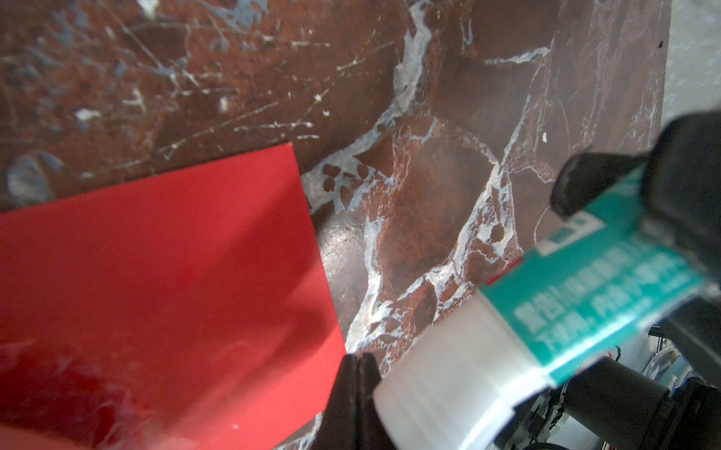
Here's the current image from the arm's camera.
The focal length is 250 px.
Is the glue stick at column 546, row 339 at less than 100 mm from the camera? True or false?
True.
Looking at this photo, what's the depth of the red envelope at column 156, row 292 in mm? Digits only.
75
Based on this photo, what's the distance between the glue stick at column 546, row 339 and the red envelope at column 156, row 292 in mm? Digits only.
99
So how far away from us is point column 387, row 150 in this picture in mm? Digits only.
107
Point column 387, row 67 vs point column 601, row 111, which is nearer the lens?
point column 387, row 67
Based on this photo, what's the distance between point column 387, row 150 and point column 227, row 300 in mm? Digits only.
80
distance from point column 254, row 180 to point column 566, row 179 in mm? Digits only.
92
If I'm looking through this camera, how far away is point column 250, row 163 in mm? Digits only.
81
